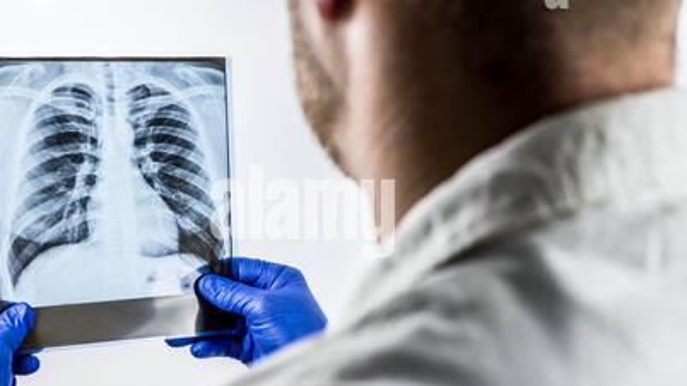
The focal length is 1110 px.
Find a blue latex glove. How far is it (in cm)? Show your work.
Location: (260, 309)
Edges: (168, 340), (313, 298)
Size in pixels = sqrt((313 - 168)**2 + (340 - 298)**2) = 151 px
Physical size ~ 14.5 cm
Depth = focal length * physical size / size in pixels = 1110 * 14.5 / 151 = 106.6 cm
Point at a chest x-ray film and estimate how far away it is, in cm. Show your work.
Location: (105, 192)
Edges: (94, 58), (118, 339)
Size in pixels = sqrt((118 - 94)**2 + (339 - 58)**2) = 282 px
Physical size ~ 25.6 cm
Depth = focal length * physical size / size in pixels = 1110 * 25.6 / 282 = 100.8 cm
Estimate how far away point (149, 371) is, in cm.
103.7
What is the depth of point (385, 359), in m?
0.606
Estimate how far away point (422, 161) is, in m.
0.686
